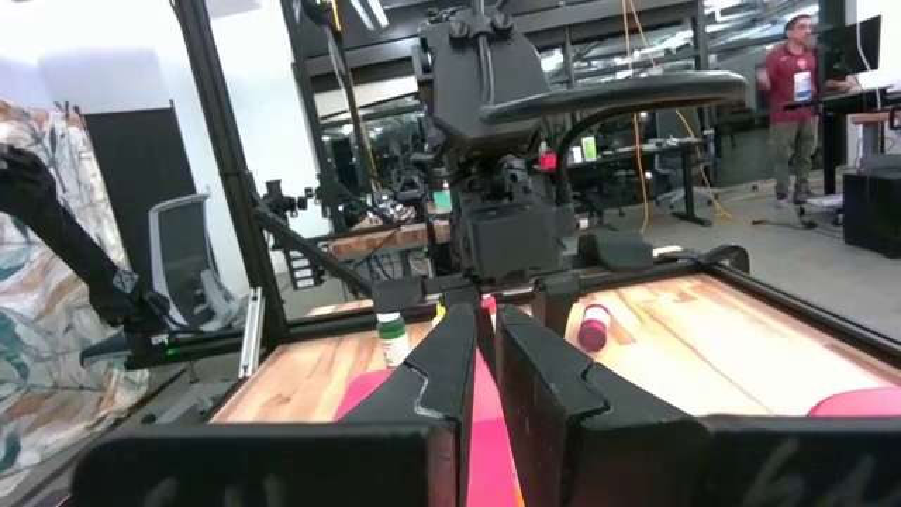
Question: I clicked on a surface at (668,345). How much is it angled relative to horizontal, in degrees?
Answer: about 0°

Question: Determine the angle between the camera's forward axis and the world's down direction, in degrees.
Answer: about 77°

